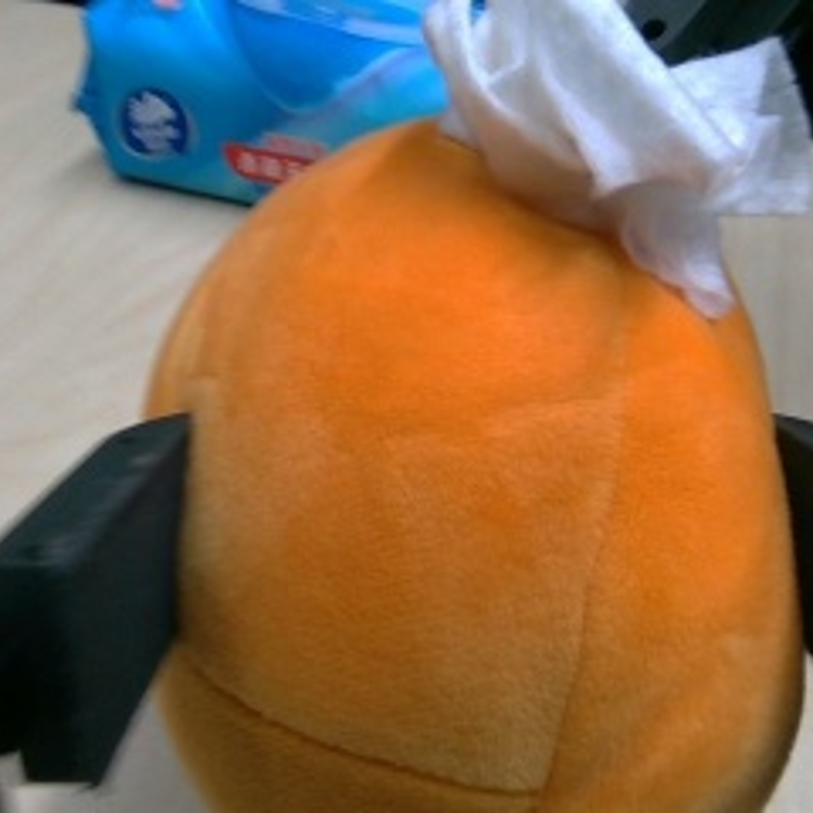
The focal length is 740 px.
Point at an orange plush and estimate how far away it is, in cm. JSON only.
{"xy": [492, 608], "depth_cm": 6.8}
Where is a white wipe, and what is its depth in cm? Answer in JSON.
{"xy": [641, 143], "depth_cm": 7.2}
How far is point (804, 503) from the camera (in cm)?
8.4
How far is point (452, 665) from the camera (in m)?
0.068
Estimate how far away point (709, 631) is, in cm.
7.1
